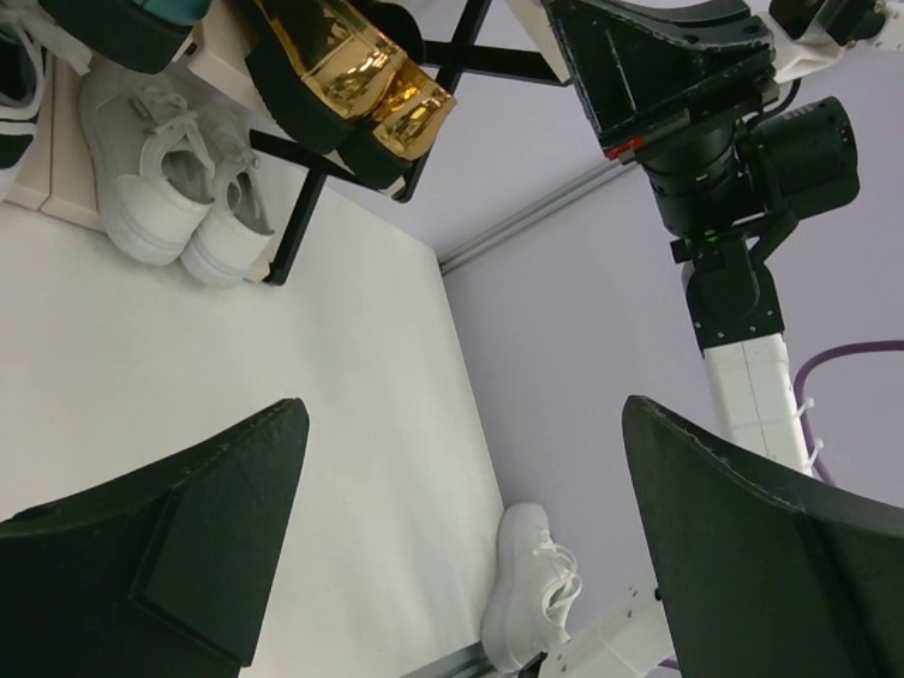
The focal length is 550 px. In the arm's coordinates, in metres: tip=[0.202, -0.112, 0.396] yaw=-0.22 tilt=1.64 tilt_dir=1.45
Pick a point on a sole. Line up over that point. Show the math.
Sole: pixel (133, 38)
Spot straight below the gripper: left of the picture
Gap right in the picture: about -0.136 m, ignoring height (the point only appears right of the landing spot because of the viewpoint)
Gap up in the picture: about 0.225 m
Picture right, in the arm's axes = (cos(yaw), sin(yaw)) = (cos(-0.22), sin(-0.22)) = (0.976, -0.218)
Picture up, in the arm's axes = (-sin(yaw), cos(yaw)) = (0.218, 0.976)
Move = gap right * picture right + gap up * picture up = -0.136 * (0.976, -0.218) + 0.225 * (0.218, 0.976) = (-0.084, 0.249) m
New position = tip + move = (0.202, -0.112) + (-0.084, 0.249) = (0.118, 0.137) m
Length of the move = sqrt((-0.084)^2 + 0.249^2) = 0.263 m
Lined up already (within 0.02 m)? 0.263 >= 0.02, so no
